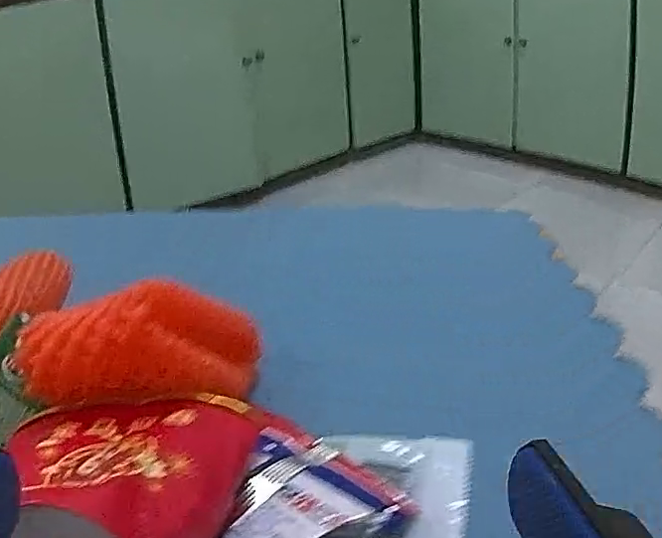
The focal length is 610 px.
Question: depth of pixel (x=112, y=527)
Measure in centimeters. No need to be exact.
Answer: That's 14 cm.

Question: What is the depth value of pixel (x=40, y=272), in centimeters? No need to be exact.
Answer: Somewhere near 32 cm.

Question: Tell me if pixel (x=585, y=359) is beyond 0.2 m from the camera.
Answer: Yes

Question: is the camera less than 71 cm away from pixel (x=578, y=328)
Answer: Yes

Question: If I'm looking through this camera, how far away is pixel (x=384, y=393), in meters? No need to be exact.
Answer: The camera is 0.29 m from pixel (x=384, y=393).

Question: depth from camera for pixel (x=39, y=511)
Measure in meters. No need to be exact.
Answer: Estimated at 0.14 m.

